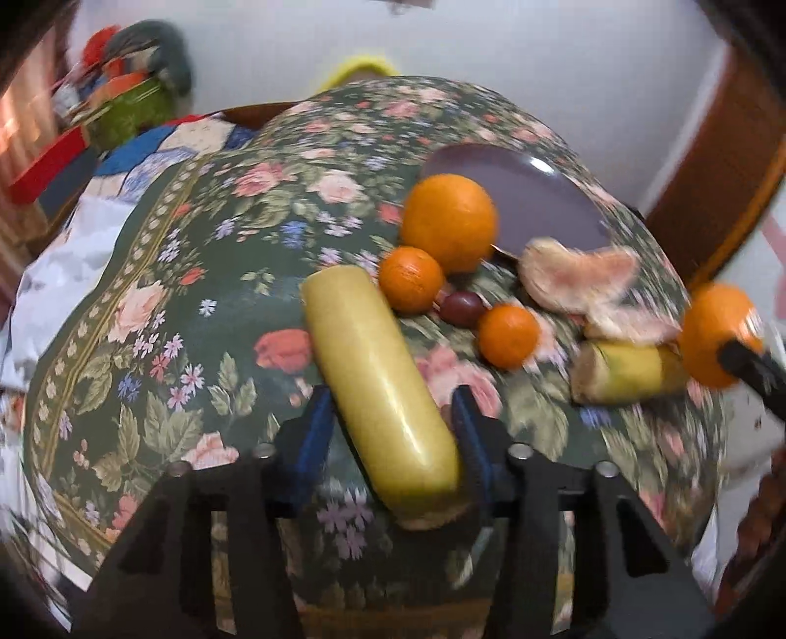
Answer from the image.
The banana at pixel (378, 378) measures 3.5 centimeters across.
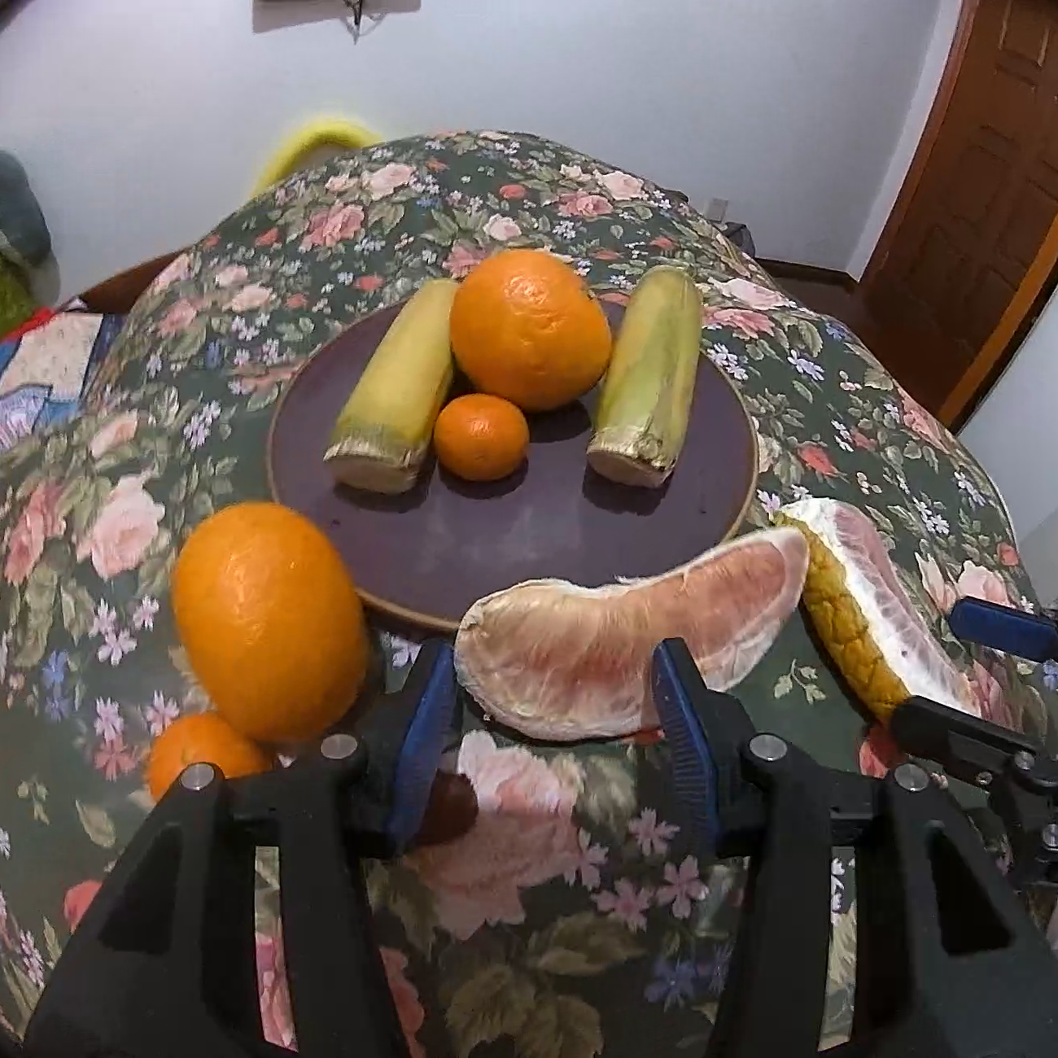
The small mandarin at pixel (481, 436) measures 3.4 centimeters across.
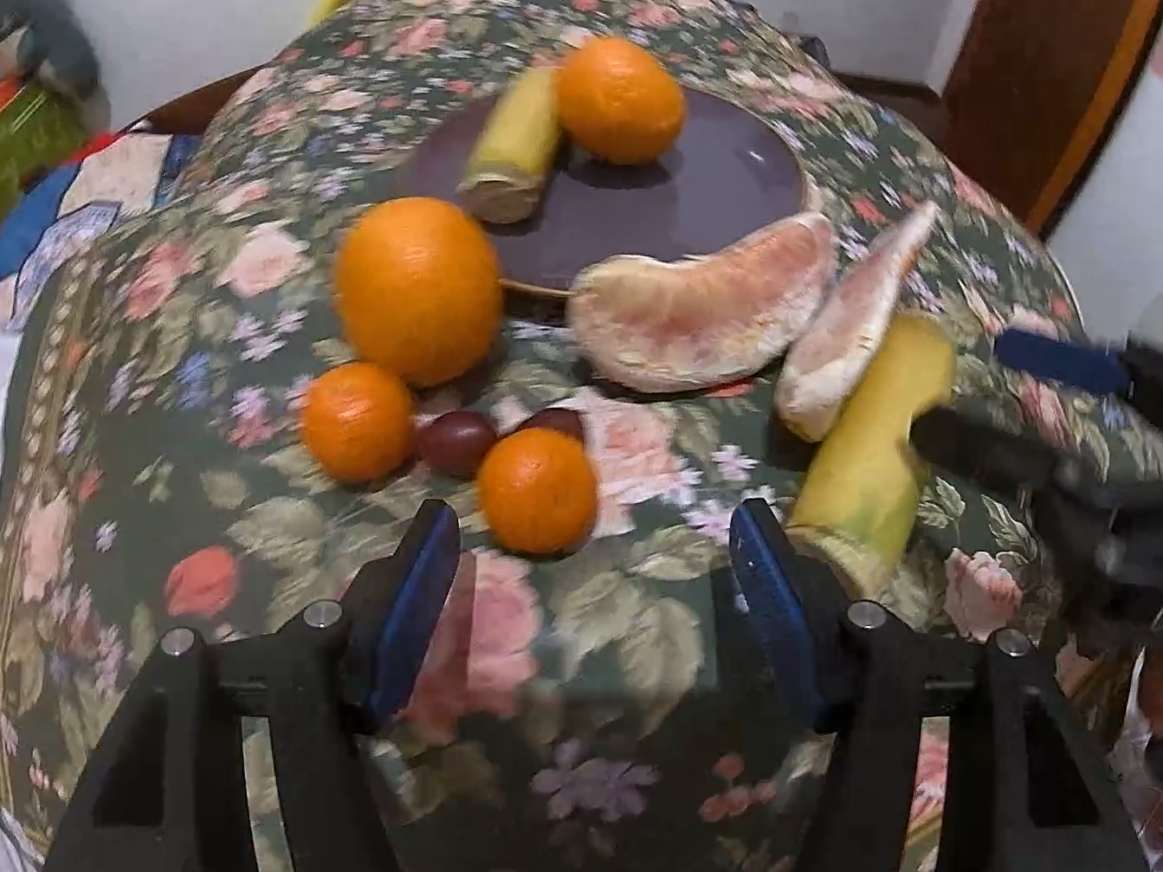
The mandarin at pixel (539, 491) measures 3.3 centimeters across.
